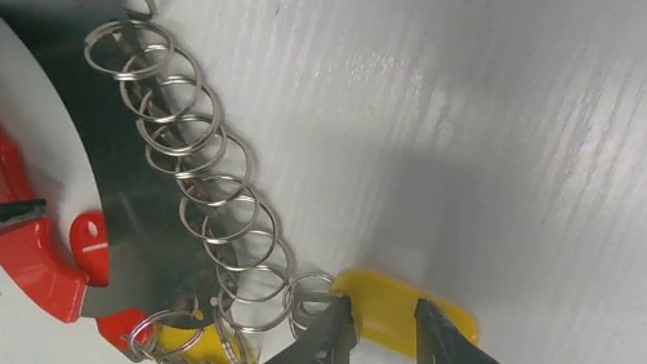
To tow the red clip at (26, 252) toward the nearer side edge of the picture, do you pull it left?
Yes.
If the red clip at (26, 252) and the yellow tag at (383, 302) got mixed up and traded places, where would the yellow tag at (383, 302) sit relative to the red clip at (26, 252) afterward, right or left?
Left.
